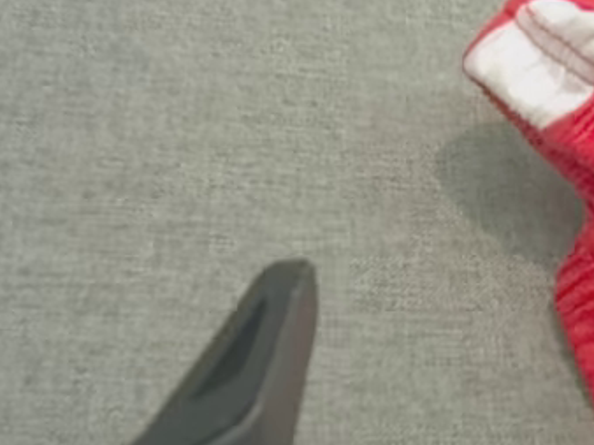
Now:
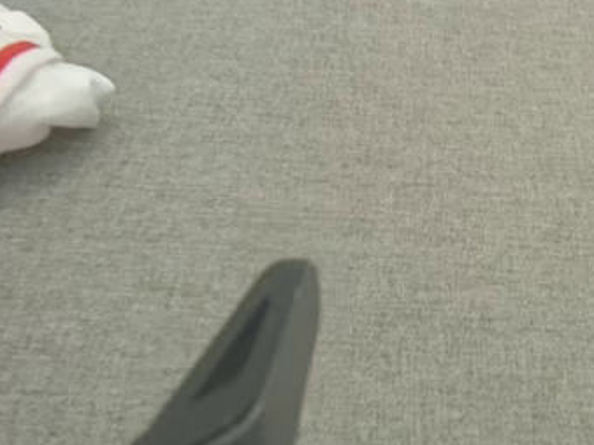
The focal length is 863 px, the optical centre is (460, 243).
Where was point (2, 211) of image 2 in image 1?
out of view
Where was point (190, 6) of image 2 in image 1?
out of view
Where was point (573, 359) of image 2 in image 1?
out of view
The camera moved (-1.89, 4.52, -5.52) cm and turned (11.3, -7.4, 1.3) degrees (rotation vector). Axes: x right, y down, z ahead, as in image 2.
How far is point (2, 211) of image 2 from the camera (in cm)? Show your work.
In image 1: out of view, so can't triangulate
Depth by eye: about 20.2 cm
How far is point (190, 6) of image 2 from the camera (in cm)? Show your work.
In image 1: out of view, so can't triangulate
Depth by eye: about 27.9 cm
